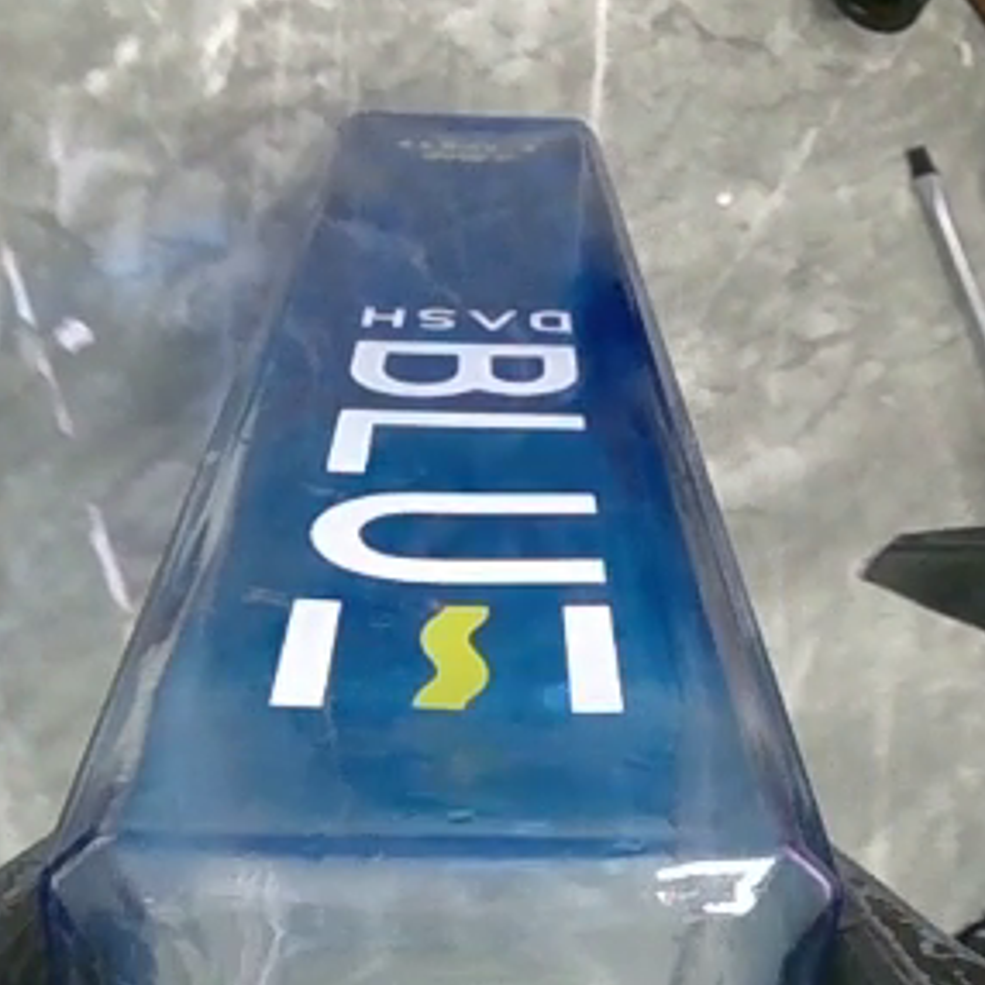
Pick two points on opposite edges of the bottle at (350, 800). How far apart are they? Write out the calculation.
Real size ≈ 6.0 cm
Endpoints: (70, 800), (811, 800)
Size in pixels = 811 − 70 = 741 px
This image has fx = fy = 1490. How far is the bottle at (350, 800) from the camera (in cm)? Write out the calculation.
Depth = focal length × real size / size in pixels = 1490 × 6.0 / 741 = 12.1 cm
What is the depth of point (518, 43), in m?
0.393
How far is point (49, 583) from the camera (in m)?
0.325
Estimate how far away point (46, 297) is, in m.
0.323
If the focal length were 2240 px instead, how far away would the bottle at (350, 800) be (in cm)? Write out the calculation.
Depth = focal length × real size / size in pixels = 2240 × 6.0 / 741 = 18.1 cm
